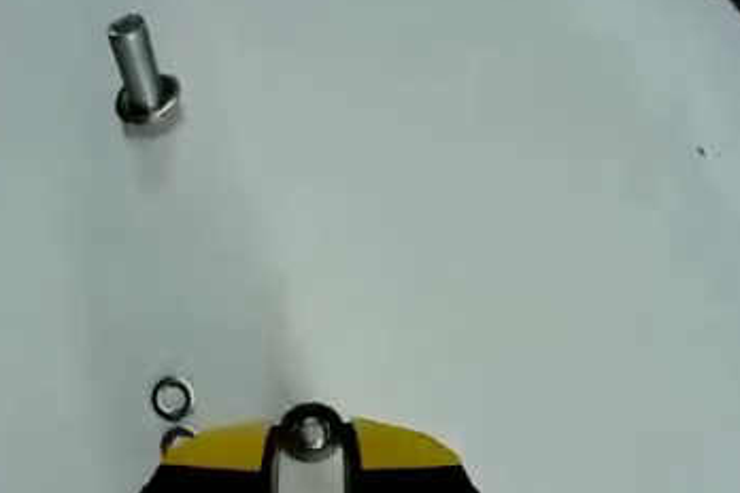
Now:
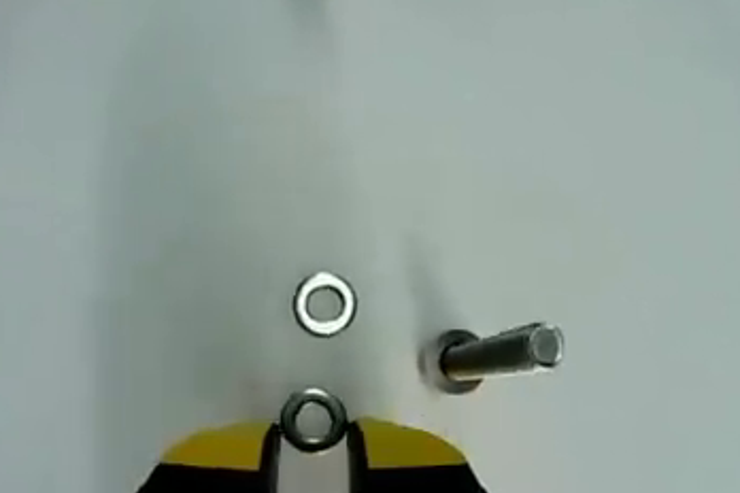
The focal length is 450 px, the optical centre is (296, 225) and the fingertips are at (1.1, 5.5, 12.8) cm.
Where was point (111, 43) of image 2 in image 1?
[10, 202]
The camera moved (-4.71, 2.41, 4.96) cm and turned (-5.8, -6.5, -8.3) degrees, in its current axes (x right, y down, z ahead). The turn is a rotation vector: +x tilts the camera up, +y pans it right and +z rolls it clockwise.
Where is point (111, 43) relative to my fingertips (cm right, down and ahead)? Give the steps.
In image 1: (10, 202)
Lens distortion: too large to triangulate
Depth: about 17.5 cm
Right of the camera: about -8.2 cm
Down from the camera: about -8.0 cm
Offset = (right, down, depth) - fingertips = (-8.2, -8.0, 17.5) - (1.1, 5.5, 12.8) = (-9.3, -13.5, 4.7) cm
Between the fingers? no
